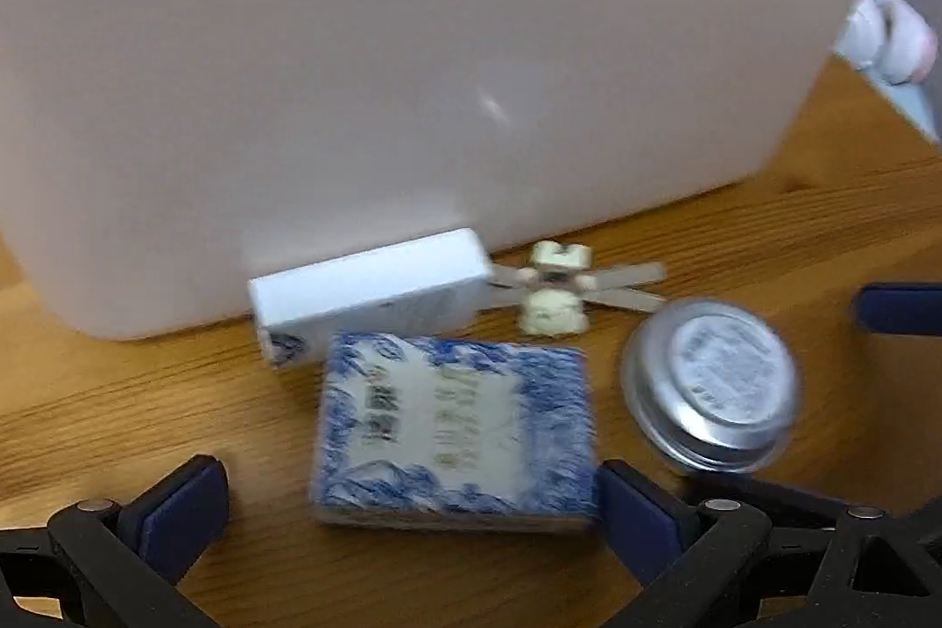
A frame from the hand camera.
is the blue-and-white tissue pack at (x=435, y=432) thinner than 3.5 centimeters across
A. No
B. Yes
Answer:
A
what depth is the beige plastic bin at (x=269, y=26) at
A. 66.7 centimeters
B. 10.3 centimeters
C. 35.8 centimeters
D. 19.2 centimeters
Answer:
B
